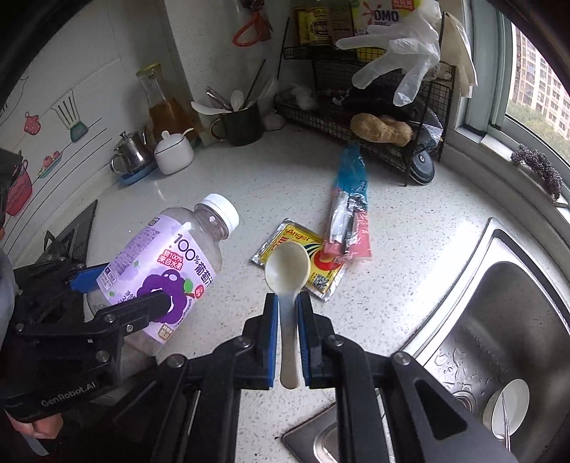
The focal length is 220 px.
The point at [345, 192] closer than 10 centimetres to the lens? no
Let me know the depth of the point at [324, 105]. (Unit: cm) 36.1 centimetres
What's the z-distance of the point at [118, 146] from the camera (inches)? 14.4 inches
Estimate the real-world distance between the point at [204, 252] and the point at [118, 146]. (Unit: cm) 47.8 centimetres
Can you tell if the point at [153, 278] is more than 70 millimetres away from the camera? yes
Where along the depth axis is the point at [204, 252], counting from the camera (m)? 0.147 metres
